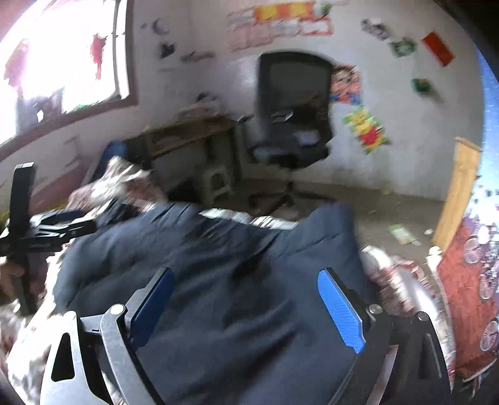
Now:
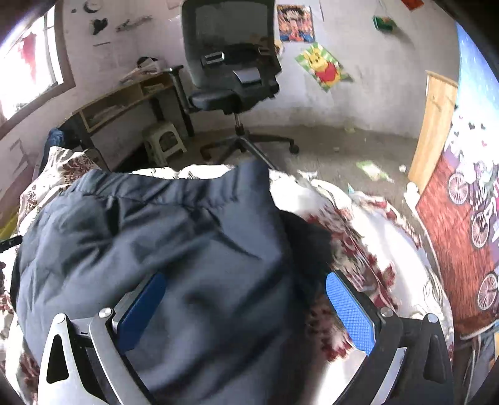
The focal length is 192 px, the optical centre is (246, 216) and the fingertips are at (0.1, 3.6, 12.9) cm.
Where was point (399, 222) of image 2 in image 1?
[420, 280]
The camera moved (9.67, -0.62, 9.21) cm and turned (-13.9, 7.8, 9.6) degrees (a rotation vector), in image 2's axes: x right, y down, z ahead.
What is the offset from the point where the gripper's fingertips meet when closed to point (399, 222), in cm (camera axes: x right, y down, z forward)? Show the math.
Match in image 1: (420, 280)
Lens distortion: too large to triangulate
Depth by eye ≈ 23.2 cm
Right of the camera ≈ 24.5 cm
Down from the camera ≈ 1.0 cm
Offset = (right, down, depth) - fingertips = (24.5, 1.0, 23.2) - (0.1, 3.6, 12.9) = (24.4, -2.6, 10.3) cm
Between the fingers? no
